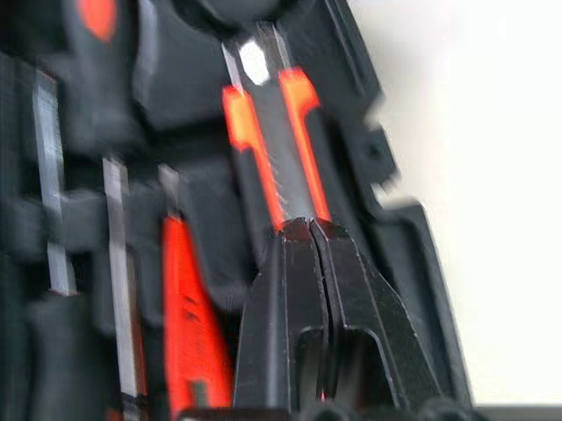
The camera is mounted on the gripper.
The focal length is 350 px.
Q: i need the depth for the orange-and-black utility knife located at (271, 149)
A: Approx. 11.4 centimetres
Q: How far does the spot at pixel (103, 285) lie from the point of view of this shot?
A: Approx. 11.6 centimetres
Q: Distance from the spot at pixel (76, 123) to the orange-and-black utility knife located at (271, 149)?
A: Approx. 7.7 centimetres
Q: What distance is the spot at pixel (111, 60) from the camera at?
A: Approx. 13.1 centimetres
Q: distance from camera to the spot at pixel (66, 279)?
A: Approx. 11.6 centimetres
